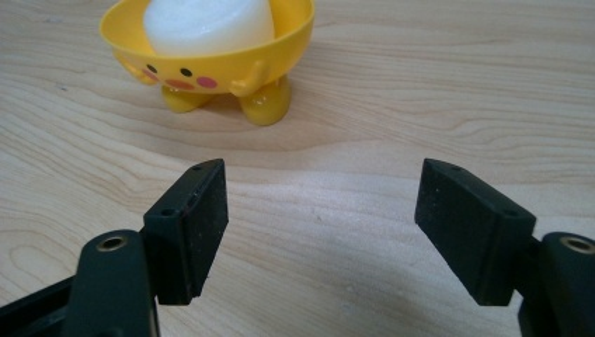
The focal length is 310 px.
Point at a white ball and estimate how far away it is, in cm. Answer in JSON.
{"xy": [192, 27], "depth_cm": 14.1}
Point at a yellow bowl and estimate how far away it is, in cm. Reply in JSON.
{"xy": [246, 72], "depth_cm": 14.4}
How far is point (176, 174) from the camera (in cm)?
17.5
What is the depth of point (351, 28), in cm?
22.1
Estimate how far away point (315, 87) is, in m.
0.19
